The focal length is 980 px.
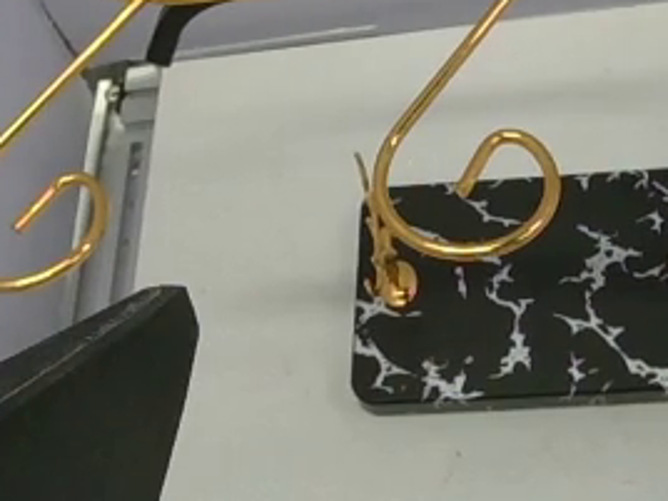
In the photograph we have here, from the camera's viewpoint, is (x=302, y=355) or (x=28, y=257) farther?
(x=28, y=257)

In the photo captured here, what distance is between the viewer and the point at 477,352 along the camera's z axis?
53.3 cm

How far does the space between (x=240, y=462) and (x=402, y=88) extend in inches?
10.45

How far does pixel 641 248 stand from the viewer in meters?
0.541

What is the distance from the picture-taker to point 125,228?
661mm

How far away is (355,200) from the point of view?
0.621m

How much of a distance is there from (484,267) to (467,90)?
0.475 feet

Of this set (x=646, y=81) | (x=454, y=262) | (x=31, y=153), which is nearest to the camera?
(x=454, y=262)

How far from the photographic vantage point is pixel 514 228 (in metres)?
0.567

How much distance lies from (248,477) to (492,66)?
307 mm

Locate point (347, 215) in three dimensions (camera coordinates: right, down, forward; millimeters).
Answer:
(10, -22, 617)

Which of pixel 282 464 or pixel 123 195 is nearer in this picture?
pixel 282 464

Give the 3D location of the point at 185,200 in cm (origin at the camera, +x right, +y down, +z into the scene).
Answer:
(-9.3, -3.3, 65.1)

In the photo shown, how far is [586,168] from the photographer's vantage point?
593 millimetres

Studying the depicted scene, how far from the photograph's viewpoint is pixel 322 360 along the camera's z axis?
0.571m

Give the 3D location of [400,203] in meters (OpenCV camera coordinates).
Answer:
(0.041, -0.029, 0.594)

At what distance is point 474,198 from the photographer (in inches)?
22.98

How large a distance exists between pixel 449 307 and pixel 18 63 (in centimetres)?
31.9

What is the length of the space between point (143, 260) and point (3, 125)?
116 mm

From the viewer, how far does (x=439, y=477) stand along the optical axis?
20.51 inches

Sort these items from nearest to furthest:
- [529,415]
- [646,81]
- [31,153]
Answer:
[529,415] < [646,81] < [31,153]

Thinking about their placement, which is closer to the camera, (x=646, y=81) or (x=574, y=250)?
(x=574, y=250)

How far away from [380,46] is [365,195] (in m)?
0.126
